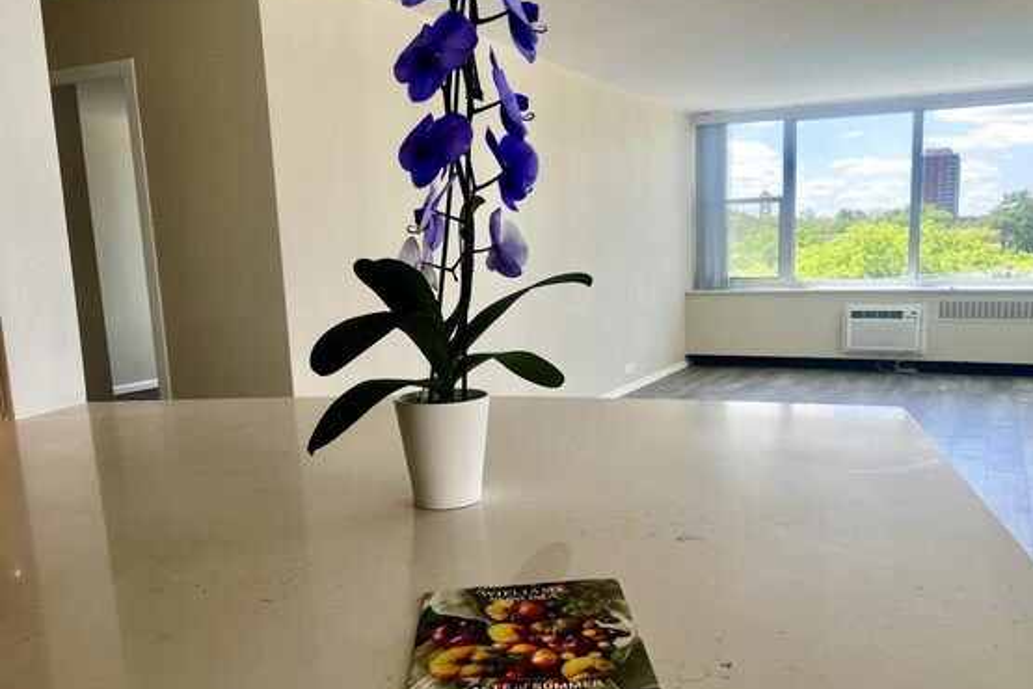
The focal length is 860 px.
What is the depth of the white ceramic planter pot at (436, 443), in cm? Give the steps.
Edges: (424, 391), (425, 510)
Physical size ≈ 13.7 cm
Size in the image = √((425 − 424)² + (510 − 391)²) = 119 px
Distance from the camera = focal length × physical size ÷ size in the image = 860 × 13.7 ÷ 119 = 99.0 cm
